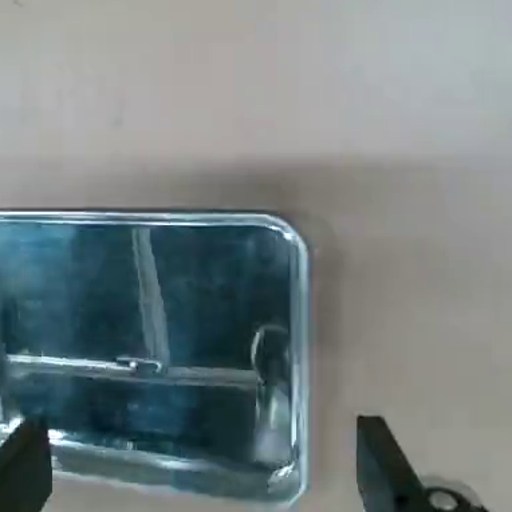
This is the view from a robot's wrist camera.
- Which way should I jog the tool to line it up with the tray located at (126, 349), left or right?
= left
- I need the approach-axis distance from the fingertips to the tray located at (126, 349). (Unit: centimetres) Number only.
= 21.8
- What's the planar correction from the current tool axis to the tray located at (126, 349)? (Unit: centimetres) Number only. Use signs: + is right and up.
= [-7.2, -5.2]
